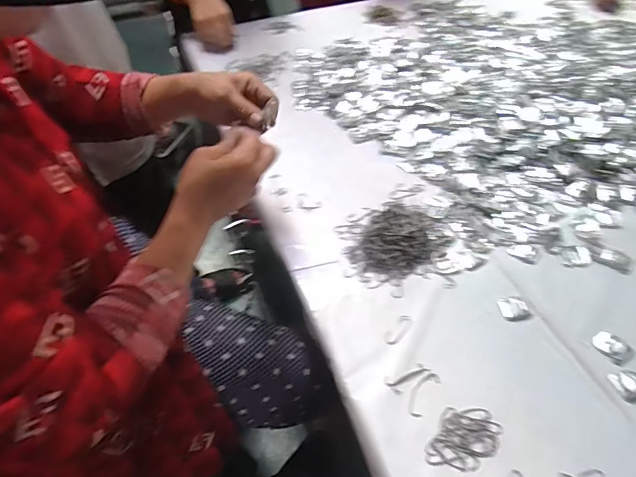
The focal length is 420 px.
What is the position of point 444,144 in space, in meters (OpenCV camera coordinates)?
(0.215, -0.160, 0.716)

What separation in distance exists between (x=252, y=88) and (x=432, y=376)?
0.40 meters

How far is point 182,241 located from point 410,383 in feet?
0.93

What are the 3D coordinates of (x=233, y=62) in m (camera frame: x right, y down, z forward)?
(-0.187, -0.390, 0.937)

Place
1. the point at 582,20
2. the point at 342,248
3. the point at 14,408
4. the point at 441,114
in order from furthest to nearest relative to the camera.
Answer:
the point at 582,20, the point at 441,114, the point at 342,248, the point at 14,408

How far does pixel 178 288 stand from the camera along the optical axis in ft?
1.26

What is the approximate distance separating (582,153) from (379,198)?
337 mm

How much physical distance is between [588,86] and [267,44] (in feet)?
2.23

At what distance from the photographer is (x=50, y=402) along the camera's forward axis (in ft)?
0.91

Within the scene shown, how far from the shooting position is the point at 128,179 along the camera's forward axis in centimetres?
84.5

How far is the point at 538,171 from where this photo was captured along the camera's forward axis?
0.67 m

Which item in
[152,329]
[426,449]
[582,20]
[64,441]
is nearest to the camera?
[64,441]

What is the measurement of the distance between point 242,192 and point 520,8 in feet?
3.49

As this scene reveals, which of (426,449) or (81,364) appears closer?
(81,364)

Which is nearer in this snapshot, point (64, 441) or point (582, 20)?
point (64, 441)

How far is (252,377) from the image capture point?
1.896 feet

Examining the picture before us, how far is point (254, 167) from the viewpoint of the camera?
431 millimetres

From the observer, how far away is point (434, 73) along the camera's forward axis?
861 millimetres

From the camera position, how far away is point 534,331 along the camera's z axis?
1.639 feet

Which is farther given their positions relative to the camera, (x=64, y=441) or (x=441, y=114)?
(x=441, y=114)

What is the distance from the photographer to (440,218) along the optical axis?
61.6 centimetres

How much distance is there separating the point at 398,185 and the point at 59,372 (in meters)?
0.52

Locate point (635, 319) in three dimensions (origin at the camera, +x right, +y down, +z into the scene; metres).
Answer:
(0.386, 0.099, 0.514)
